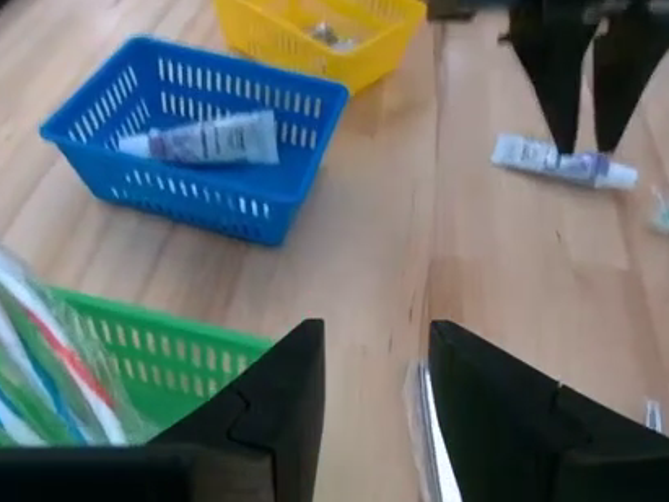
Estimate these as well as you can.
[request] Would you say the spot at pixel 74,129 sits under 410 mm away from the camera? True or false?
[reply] True
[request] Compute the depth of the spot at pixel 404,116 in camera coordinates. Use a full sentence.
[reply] The z-distance from the camera to the spot at pixel 404,116 is 421 mm.
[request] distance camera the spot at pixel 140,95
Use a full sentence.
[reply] The z-distance from the camera to the spot at pixel 140,95 is 363 mm.
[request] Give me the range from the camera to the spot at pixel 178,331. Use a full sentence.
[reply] The distance from the camera to the spot at pixel 178,331 is 220 mm.
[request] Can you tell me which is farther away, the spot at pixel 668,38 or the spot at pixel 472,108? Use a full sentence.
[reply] Of the spot at pixel 668,38 and the spot at pixel 472,108, the one with the larger depth is the spot at pixel 472,108.
